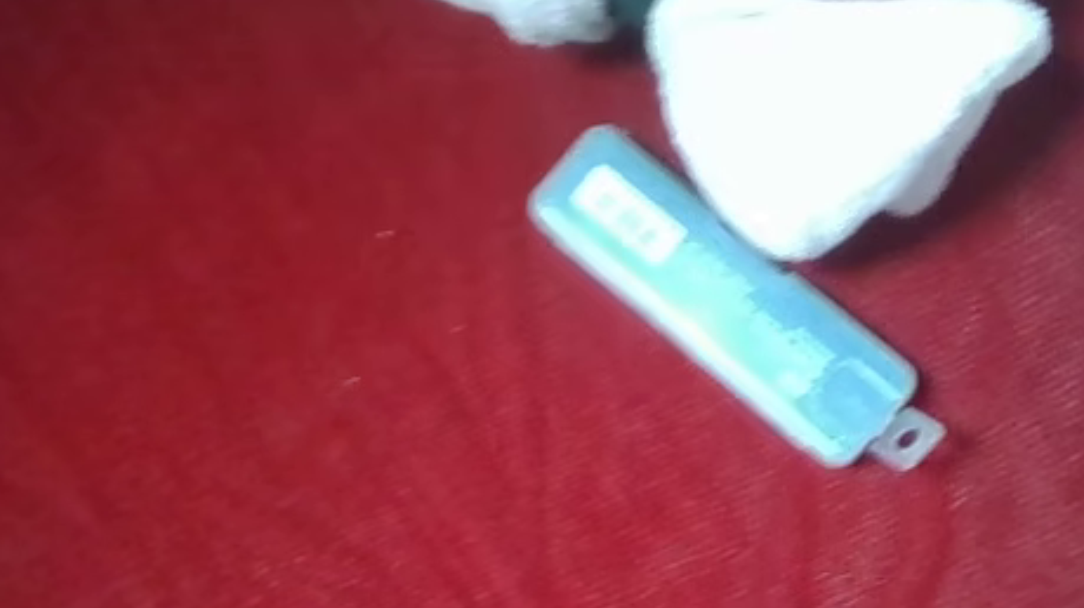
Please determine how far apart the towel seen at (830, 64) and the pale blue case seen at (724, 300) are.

Roughly 3.0 inches.

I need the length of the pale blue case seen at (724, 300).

Roughly 5.6 inches.

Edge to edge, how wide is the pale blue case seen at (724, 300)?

Roughly 1.4 inches.

